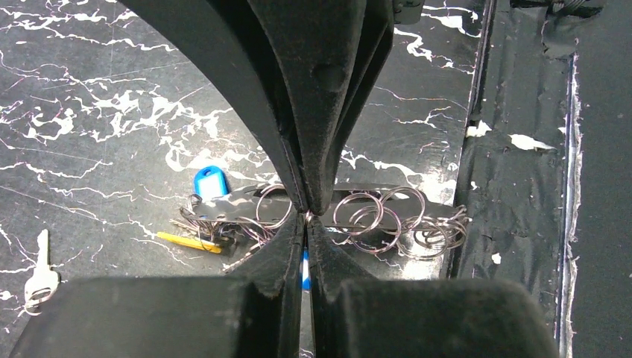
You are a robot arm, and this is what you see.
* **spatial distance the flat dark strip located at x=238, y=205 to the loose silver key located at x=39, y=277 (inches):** 6.3
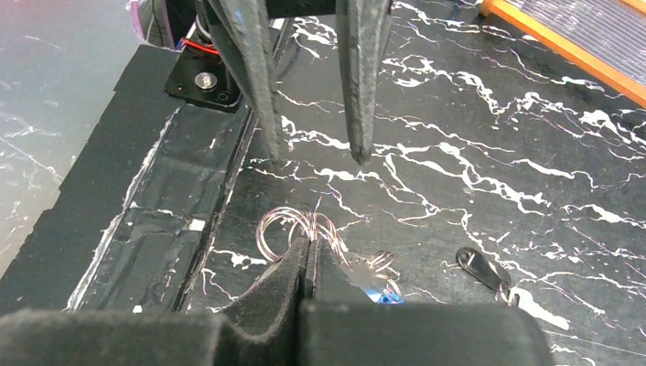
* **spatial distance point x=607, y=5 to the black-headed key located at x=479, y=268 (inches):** 16.8
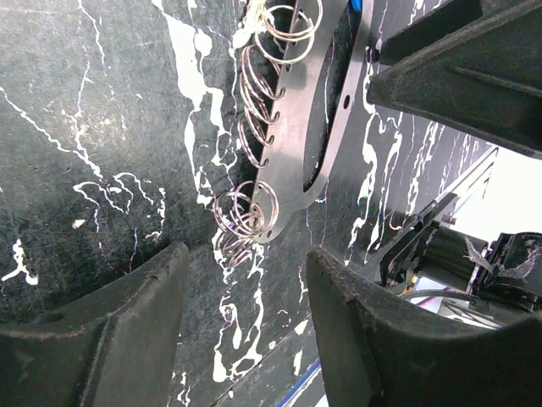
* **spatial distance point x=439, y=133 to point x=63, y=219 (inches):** 14.1
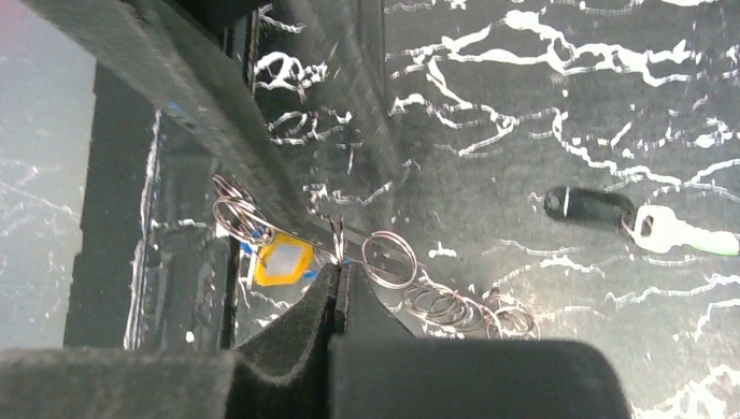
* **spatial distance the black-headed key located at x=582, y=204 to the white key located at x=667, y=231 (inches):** 1.9
